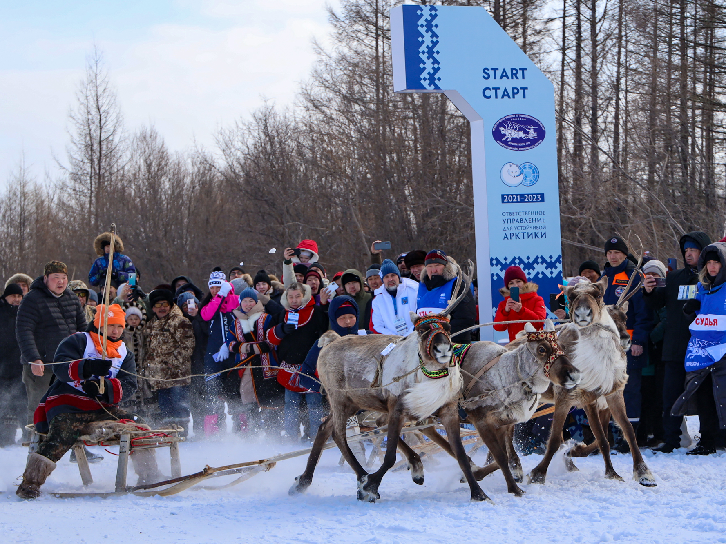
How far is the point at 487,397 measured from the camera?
34.8 feet

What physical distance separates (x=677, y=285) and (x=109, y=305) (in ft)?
16.7

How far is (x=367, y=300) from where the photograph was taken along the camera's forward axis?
16.9 metres

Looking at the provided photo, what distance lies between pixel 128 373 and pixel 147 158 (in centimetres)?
4614

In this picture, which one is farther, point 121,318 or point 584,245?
point 584,245

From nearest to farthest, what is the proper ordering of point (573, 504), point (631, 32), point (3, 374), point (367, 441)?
point (573, 504) → point (367, 441) → point (3, 374) → point (631, 32)

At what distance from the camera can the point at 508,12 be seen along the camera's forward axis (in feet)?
127

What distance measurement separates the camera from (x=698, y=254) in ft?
45.3

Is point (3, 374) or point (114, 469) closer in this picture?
point (114, 469)

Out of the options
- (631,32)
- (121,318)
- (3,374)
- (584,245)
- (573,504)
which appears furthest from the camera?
(631,32)

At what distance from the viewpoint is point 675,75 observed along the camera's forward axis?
3311 centimetres

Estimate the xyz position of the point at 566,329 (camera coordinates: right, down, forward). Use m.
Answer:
(1.53, 0.43, 11.34)

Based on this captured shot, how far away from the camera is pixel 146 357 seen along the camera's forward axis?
1681 centimetres

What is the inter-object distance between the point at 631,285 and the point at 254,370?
452cm

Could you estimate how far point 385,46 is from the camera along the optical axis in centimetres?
4071

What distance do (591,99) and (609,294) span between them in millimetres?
21860

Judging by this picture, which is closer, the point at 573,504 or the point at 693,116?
the point at 573,504

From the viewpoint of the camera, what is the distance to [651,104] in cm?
3218

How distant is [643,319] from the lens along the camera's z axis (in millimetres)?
14103

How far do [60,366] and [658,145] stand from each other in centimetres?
2175

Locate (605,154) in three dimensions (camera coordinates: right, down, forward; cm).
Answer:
(507, -246, 3168)

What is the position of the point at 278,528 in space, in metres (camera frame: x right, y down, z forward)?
(-0.49, 1.50, 8.90)

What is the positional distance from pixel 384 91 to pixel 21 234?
78.6ft
